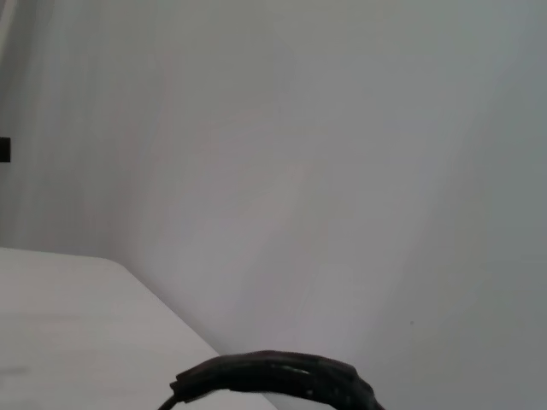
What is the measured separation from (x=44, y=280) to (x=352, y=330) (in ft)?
1.181

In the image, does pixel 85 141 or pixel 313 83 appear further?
pixel 85 141

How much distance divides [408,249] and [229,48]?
373 millimetres

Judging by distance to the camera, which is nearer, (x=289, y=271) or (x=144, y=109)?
(x=289, y=271)

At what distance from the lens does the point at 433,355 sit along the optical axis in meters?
0.457

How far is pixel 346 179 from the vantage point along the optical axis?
1.780 feet

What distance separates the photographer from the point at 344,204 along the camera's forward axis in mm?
540

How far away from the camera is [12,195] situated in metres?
1.023

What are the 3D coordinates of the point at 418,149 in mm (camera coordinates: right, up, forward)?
(133, 54, 497)

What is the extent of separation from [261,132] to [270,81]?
2.52 inches

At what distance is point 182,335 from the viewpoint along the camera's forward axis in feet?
1.986

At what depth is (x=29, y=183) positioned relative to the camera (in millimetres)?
987

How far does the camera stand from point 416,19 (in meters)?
0.522

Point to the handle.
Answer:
(273, 376)

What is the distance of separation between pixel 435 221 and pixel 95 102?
2.097 ft

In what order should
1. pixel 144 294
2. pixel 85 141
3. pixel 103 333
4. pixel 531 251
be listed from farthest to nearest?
pixel 85 141 → pixel 144 294 → pixel 103 333 → pixel 531 251

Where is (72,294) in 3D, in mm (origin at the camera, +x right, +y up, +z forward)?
(-238, -101, 599)

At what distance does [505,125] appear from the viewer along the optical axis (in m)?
0.450
